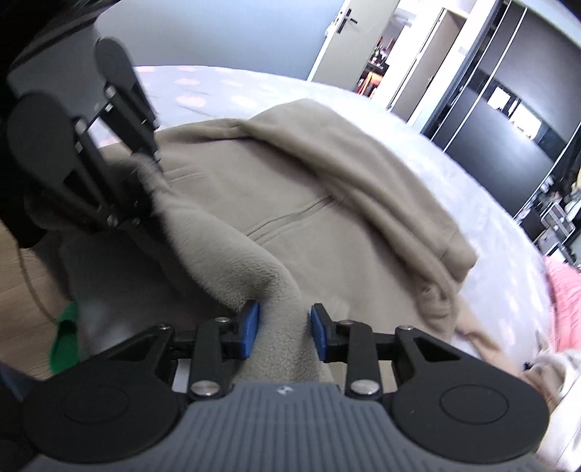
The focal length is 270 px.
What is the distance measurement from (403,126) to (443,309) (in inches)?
51.00

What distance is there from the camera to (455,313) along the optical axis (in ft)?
1.05

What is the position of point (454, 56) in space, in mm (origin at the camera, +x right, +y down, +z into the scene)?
(1504, -1684, 1630)

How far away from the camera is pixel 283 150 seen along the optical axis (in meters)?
0.46

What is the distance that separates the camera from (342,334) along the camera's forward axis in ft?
0.32

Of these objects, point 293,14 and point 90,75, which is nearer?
point 90,75

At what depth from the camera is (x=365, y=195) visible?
384mm

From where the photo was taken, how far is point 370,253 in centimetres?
35.4

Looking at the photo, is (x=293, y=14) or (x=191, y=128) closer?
(x=191, y=128)

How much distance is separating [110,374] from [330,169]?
1.300 ft

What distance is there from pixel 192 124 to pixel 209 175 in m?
0.13

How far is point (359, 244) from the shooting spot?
358mm

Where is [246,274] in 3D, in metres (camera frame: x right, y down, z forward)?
(-0.021, 0.016, 0.139)

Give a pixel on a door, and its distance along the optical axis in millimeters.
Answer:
(345, 36), 1777 millimeters

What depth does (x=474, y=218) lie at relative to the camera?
2.526 feet

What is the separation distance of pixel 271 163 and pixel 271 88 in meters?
0.60

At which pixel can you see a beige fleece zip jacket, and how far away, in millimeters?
[327,232], 358 millimeters

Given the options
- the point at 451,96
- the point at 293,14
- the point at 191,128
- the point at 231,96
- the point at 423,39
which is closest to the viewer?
the point at 191,128

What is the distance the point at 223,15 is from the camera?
4.037ft
